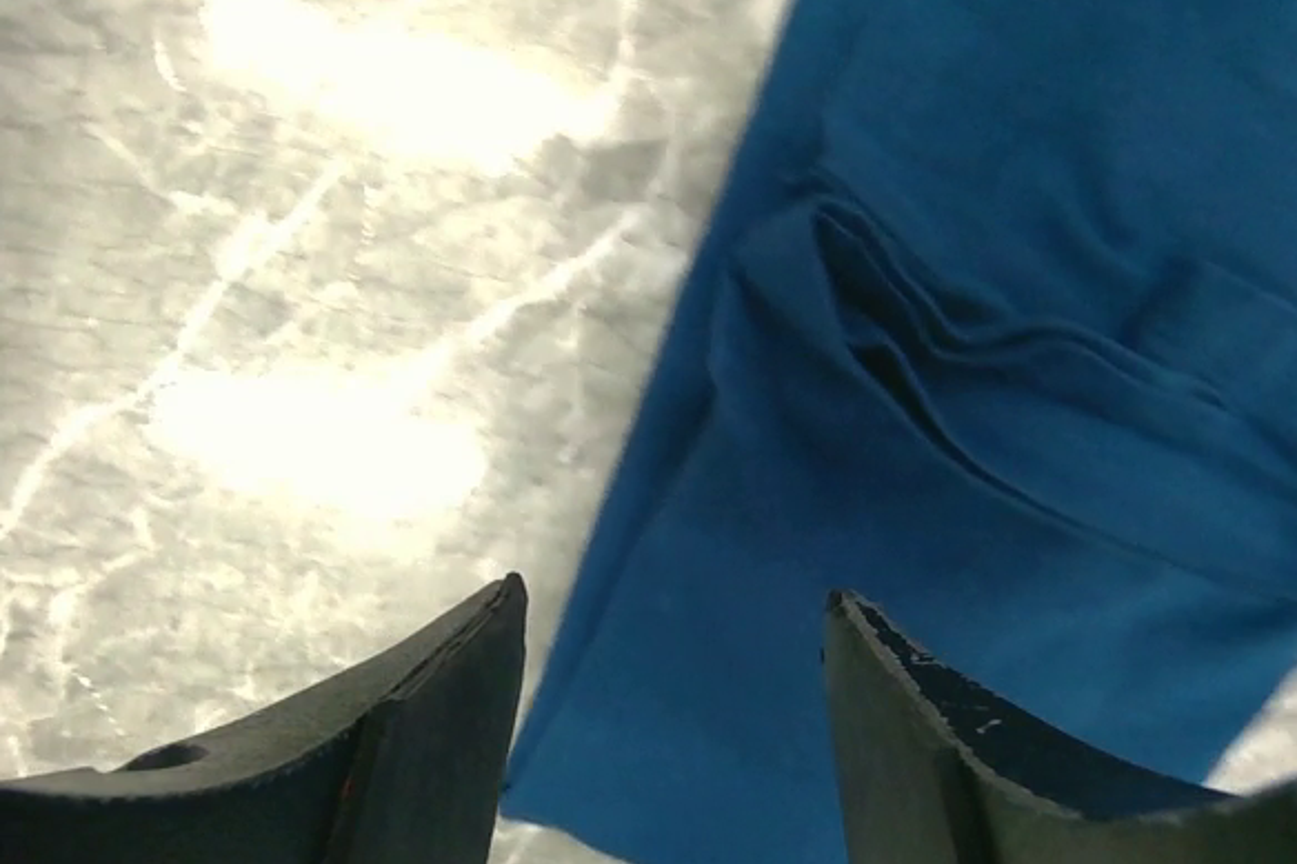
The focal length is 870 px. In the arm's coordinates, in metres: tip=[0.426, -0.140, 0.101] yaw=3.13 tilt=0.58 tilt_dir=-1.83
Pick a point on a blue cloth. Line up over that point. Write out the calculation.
Blue cloth: at (1038, 363)
Going straight down, the gripper lands at: (637, 467)
Offset right in the image ≈ 0.103 m
Offset up in the image ≈ 0.029 m
Image right, in the arm's axes = (cos(yaw), sin(yaw)) = (cos(3.13), sin(3.13)) = (-1.000, 0.012)
Image up, in the arm's axes = (-sin(yaw), cos(yaw)) = (-0.012, -1.000)
Move = offset right × image right + offset up × image up = 0.103 × (-1.000, 0.012) + 0.029 × (-0.012, -1.000) = (-0.103, -0.028) m
Goal = tip + move = (0.426, -0.140) + (-0.103, -0.028) = (0.323, -0.168) m
Length of the move = √((-0.103)² + (-0.028)²) = 0.107 m
Lined up already (within 0.02 m)? 0.107 ≥ 0.02, so no
